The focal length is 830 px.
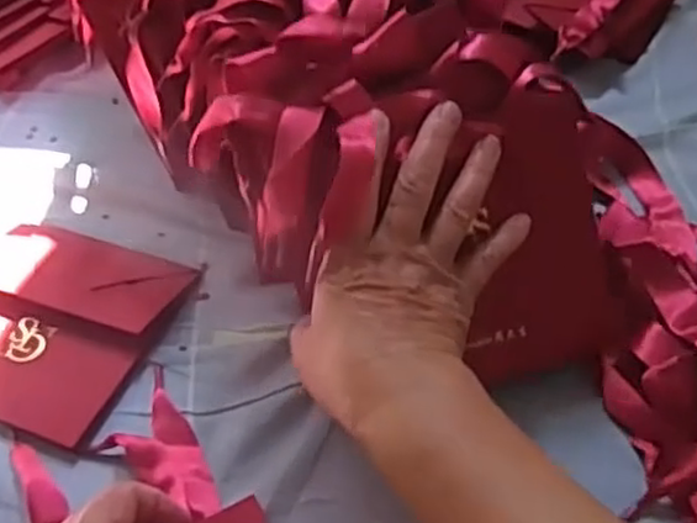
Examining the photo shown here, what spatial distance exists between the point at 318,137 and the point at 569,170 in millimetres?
137

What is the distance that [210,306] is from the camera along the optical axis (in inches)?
20.34

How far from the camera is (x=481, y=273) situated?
41.8cm

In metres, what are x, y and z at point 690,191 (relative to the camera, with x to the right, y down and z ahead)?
(0.232, -0.047, 0.563)

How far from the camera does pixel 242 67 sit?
426 mm

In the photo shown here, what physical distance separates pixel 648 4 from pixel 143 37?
40.9cm

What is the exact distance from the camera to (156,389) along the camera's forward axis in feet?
1.56

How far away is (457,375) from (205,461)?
6.29 inches

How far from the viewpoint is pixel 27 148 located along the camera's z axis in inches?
25.13

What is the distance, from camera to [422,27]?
1.432ft

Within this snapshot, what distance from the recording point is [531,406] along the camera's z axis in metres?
0.46

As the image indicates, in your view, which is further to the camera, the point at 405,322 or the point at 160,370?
the point at 160,370

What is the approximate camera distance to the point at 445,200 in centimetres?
41.9

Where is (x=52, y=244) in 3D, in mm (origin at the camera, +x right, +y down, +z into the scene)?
(-195, -10, 552)

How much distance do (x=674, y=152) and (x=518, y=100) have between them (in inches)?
7.86

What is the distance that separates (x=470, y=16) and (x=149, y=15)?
0.624 feet

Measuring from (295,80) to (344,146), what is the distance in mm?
59

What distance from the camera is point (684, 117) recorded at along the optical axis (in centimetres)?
60.9

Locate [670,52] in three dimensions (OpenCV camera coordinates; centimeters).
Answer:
(25.9, -16.7, 67.2)
